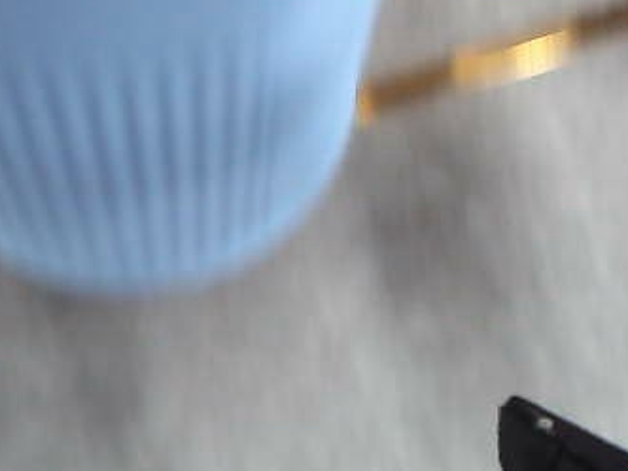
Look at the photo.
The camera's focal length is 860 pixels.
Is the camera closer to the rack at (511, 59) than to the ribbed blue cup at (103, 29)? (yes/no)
No.
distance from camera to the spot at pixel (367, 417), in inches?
Measured from the camera, the spot at pixel (367, 417) is 7.9 in away.
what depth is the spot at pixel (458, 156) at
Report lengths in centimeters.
Seen from the camera, the spot at pixel (458, 156) lies at a depth of 21.0 cm.
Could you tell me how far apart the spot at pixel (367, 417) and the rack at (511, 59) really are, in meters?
The direct distance between the spot at pixel (367, 417) and the rack at (511, 59) works out to 0.091 m.
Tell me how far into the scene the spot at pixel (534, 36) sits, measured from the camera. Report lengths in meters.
The spot at pixel (534, 36) lies at roughly 0.214 m from the camera.
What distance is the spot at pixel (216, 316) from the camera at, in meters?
The spot at pixel (216, 316) sits 0.199 m from the camera.
